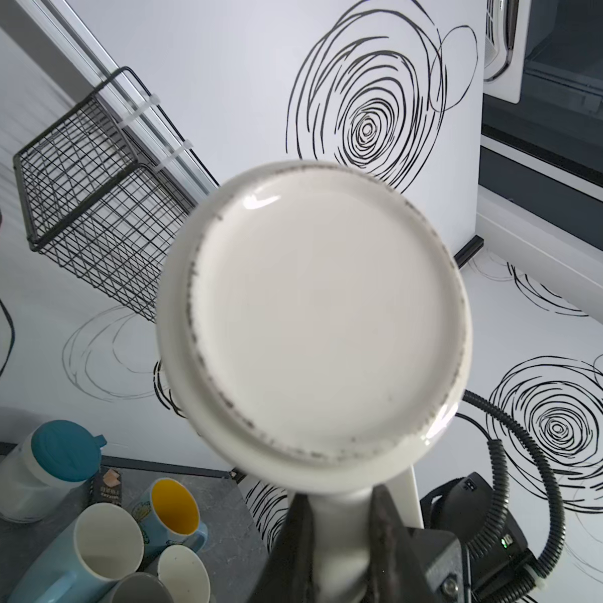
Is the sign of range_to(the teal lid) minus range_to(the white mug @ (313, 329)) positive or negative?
positive
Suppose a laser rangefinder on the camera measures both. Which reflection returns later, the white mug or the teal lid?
the teal lid
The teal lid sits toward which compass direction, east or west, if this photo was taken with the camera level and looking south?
east
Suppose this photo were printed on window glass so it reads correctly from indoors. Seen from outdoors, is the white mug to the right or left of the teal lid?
left
